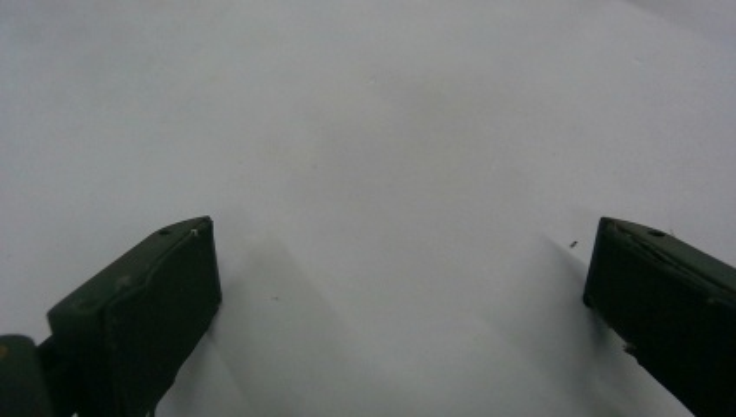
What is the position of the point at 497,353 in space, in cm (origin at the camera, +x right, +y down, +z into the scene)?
(3.1, 3.5, 9.0)

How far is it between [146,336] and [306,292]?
0.041 meters

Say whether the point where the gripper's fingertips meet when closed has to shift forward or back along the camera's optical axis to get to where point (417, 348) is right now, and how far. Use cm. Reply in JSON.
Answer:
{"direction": "back", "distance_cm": 2.2}

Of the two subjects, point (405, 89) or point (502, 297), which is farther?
point (405, 89)

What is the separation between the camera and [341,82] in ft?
0.422

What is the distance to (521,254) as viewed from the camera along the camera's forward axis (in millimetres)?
101

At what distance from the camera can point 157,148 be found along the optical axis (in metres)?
0.117

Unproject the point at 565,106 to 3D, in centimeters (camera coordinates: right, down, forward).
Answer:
(6.5, -3.3, 12.3)

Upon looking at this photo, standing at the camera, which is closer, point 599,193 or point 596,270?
point 596,270

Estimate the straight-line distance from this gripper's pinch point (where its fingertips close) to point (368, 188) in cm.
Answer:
1.5

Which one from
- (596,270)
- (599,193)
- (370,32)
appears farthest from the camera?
(370,32)

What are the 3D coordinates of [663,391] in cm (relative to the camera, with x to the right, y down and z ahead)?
(6.8, 4.2, 8.6)

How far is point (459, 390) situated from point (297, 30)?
130 mm

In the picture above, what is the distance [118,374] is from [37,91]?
12.4 cm

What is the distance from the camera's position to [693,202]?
107 millimetres

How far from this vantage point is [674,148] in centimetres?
11.6

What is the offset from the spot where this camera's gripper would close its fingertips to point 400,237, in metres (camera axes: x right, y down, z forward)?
(0.000, 0.001, -0.009)

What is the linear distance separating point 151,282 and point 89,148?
82mm

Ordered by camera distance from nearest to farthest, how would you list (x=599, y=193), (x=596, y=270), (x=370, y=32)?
1. (x=596, y=270)
2. (x=599, y=193)
3. (x=370, y=32)

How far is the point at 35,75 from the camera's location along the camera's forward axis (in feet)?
0.434

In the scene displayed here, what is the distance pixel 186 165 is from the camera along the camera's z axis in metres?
0.114

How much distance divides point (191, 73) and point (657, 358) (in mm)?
150

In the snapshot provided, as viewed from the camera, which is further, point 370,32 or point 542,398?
point 370,32

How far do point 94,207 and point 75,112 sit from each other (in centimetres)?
4.0

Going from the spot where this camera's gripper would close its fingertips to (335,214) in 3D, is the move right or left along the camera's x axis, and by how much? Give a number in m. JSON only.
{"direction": "left", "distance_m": 0.018}

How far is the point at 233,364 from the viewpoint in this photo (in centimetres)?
8.9

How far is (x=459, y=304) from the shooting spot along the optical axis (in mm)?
95
